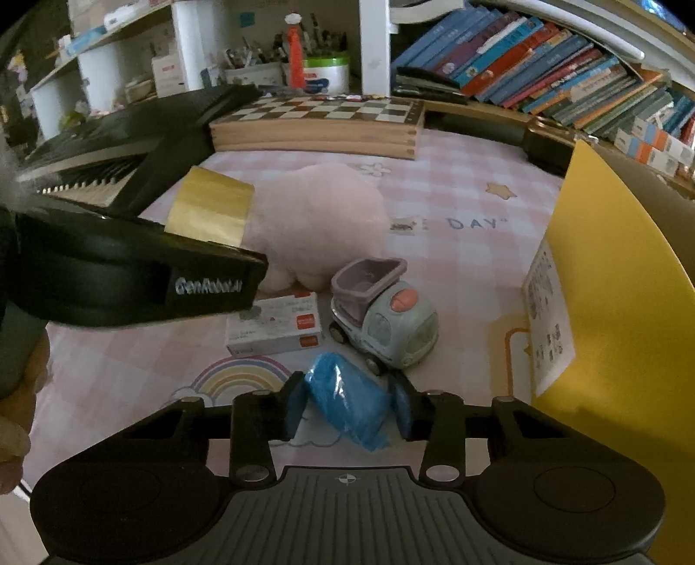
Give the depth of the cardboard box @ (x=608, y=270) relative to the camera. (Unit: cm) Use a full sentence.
Looking through the camera, the cardboard box @ (x=608, y=270) is about 10.0 centimetres away.
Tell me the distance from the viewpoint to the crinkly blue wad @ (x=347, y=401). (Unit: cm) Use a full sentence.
Seen from the camera, the crinkly blue wad @ (x=347, y=401) lies at a depth of 12.4 centimetres.
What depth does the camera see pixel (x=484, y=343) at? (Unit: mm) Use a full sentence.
The depth of pixel (x=484, y=343) is 184 millimetres.
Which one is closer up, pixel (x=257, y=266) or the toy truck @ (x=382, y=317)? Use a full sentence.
Between pixel (x=257, y=266) and the toy truck @ (x=382, y=317), the one more in the foreground is pixel (x=257, y=266).
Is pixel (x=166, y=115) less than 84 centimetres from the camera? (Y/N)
Y
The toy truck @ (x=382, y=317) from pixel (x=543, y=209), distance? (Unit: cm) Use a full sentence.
The distance from the toy truck @ (x=382, y=317) to pixel (x=543, y=209) is 25.7 centimetres.
